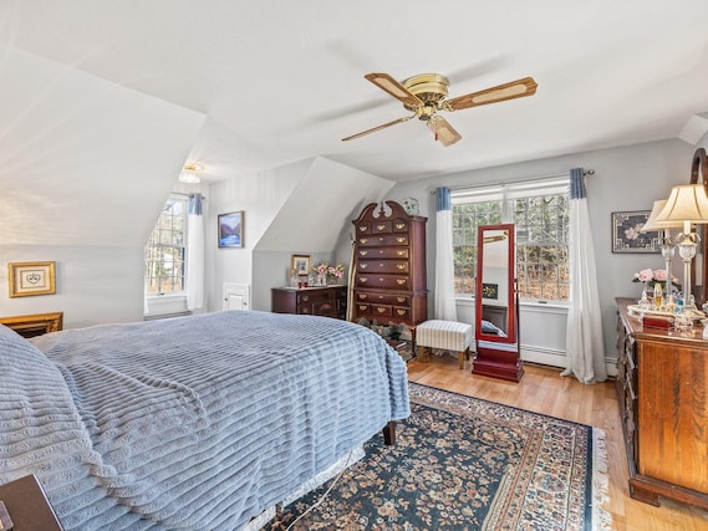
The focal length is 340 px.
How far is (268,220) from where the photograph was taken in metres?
4.44

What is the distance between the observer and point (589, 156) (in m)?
3.68

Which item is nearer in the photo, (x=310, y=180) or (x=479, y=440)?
(x=479, y=440)

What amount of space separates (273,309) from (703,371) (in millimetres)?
4329

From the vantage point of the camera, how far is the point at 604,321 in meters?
3.64

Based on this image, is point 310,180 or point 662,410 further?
point 310,180

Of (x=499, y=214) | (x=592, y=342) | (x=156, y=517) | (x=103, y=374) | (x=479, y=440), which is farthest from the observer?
(x=499, y=214)

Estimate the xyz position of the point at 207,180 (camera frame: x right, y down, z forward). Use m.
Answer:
(-2.13, -1.23, 5.04)

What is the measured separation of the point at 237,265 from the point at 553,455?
13.7 ft

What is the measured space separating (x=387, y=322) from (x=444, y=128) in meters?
2.86

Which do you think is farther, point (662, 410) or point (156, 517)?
point (662, 410)

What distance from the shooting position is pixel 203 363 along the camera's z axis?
1.62 metres

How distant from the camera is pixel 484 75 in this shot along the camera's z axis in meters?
2.16

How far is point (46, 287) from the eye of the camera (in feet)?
10.7

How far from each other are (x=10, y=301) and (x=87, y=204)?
3.49 feet

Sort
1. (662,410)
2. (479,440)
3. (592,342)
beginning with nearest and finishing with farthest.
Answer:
(662,410), (479,440), (592,342)

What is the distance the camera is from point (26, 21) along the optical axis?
5.57 ft

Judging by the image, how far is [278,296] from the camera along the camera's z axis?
4.83 metres

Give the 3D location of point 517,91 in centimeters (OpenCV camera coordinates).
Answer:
(88, -94, 185)

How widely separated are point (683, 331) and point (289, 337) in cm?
220

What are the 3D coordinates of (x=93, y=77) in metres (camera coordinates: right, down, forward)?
(-1.64, -1.19, 2.20)

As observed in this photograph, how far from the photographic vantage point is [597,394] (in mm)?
3209

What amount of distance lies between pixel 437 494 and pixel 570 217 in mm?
3181
